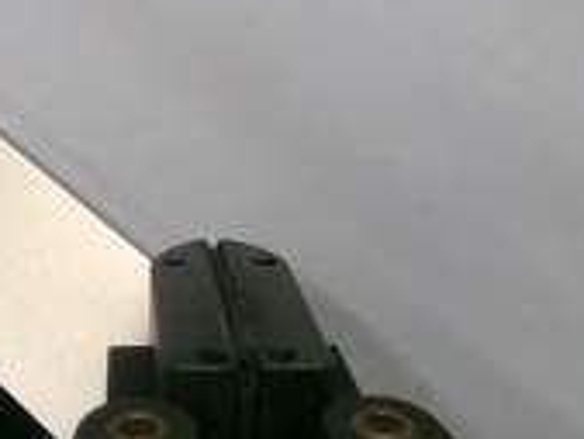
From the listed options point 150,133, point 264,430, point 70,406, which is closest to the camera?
point 264,430

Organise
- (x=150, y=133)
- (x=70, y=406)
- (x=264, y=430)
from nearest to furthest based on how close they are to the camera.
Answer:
1. (x=264, y=430)
2. (x=70, y=406)
3. (x=150, y=133)

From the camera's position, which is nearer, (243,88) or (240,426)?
(240,426)

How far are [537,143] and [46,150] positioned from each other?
0.269ft

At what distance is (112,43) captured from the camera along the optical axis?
134 mm

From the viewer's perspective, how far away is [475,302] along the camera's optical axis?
12.2 centimetres

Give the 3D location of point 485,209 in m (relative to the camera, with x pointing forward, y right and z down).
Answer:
(0.129, 0.030, -0.002)

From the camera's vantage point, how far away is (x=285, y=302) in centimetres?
8.6

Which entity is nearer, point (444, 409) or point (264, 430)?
point (264, 430)

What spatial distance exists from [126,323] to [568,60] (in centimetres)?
8.9

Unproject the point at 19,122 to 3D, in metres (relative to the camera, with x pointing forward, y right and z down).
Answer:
(0.125, -0.047, -0.017)

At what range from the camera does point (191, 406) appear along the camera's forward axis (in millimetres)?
74

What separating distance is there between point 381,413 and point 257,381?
0.012m

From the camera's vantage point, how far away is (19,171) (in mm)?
119

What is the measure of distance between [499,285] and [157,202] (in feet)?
0.180

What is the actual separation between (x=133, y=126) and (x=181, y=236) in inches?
0.88

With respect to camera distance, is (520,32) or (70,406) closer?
(70,406)

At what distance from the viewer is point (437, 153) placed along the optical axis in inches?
5.18

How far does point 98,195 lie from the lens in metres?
0.122

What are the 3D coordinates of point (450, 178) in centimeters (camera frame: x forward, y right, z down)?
(13.0, 2.5, -0.7)

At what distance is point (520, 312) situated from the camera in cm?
12.2

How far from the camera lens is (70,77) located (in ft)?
0.427
